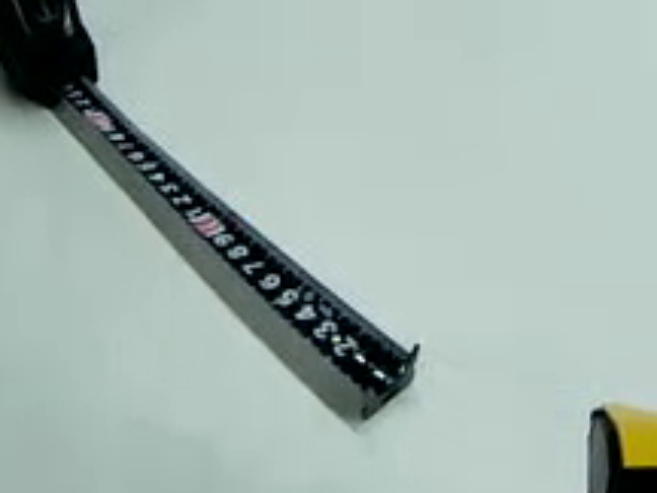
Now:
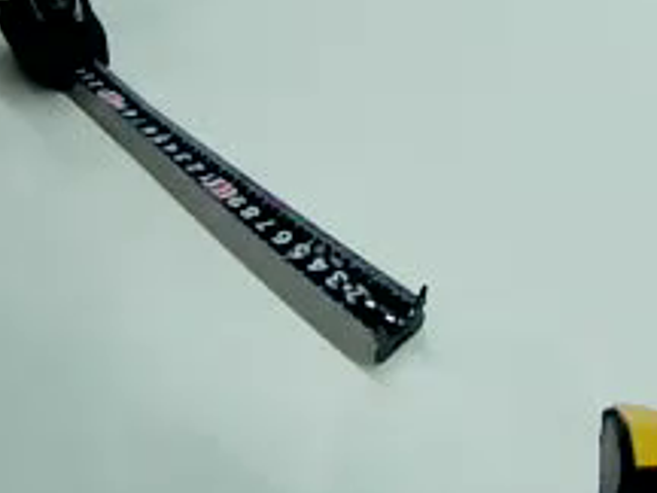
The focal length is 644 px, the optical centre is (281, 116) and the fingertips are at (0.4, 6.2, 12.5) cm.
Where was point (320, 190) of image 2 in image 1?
[311, 230]
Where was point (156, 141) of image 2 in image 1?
[142, 169]
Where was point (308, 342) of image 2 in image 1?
[294, 391]
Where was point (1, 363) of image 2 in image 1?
out of view
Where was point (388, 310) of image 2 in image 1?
[378, 366]
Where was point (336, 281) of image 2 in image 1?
[324, 332]
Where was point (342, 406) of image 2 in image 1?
[329, 448]
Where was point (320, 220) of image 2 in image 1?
[310, 266]
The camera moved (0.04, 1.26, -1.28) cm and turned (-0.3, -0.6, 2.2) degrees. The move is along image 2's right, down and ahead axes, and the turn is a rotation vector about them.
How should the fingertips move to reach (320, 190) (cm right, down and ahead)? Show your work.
Match in image 1: (311, 230)
Lens distortion: small
Corrected for the turn = (311, 230) rotated by (0.3, 0.6, -2.2) degrees = (322, 225)
Disparity in y = 225 − 190 = 35 px
Pixels from centre = 225 − 116 = 109 px
Depth = (focal length × move down − pixels from centre × move ahead) ÷ disparity = (644 × 1.26 − 109 × (-1.28)) ÷ 35 = (811.44 − (-139.52)) ÷ 35 = 950.96 ÷ 35 = 27.2 cm
Right of the camera = (x − centre x) × depth ÷ focal length = (320 − 281) × 27.2 ÷ 644 = 1.6 cm
Down from the camera = (y − centre y) × depth ÷ focal length = (190 − 116) × 27.2 ÷ 644 = 3.1 cm
Offset = (right, down, depth) − fingertips = (1.6, 3.1, 27.2) − (0.4, 6.2, 12.5) = (1.2, -3.1, 14.7) cm
Would closing now pinch that exact spot? no
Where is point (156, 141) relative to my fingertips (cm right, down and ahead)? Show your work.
Match in image 1: (142, 169)
Lens distortion: small
Corrected for the turn = (142, 169) rotated by (0.3, 0.6, -2.2) degrees = (151, 171)
Disparity in y = 171 − 141 = 30 px
Pixels from centre = 171 − 116 = 55 px
Depth = (focal length × move down − pixels from centre × move ahead) ÷ disparity = (644 × 1.26 − 55 × (-1.28)) ÷ 30 = (811.44 − (-70.4)) ÷ 30 = 881.84 ÷ 30 = 29.4 cm
Right of the camera = (x − centre x) × depth ÷ focal length = (156 − 281) × 29.4 ÷ 644 = -5.7 cm
Down from the camera = (y − centre y) × depth ÷ focal length = (141 − 116) × 29.4 ÷ 644 = 1.1 cm
Offset = (right, down, depth) − fingertips = (-5.7, 1.1, 29.4) − (0.4, 6.2, 12.5) = (-6.1, -5.1, 16.9) cm
Would closing now pinch that exact spot? no
